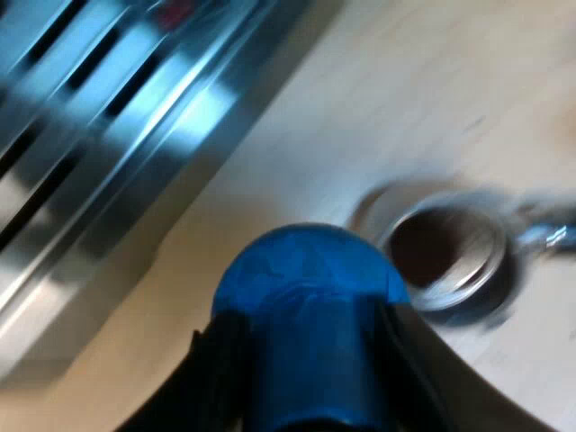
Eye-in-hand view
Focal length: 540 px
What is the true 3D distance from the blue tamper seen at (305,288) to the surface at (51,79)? 0.124m
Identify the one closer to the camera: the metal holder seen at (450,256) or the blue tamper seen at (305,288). the blue tamper
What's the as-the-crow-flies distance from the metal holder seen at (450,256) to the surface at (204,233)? 0.104m
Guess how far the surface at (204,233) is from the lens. 0.239m
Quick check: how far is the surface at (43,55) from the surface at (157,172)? 0.054m
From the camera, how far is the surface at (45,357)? 0.193m
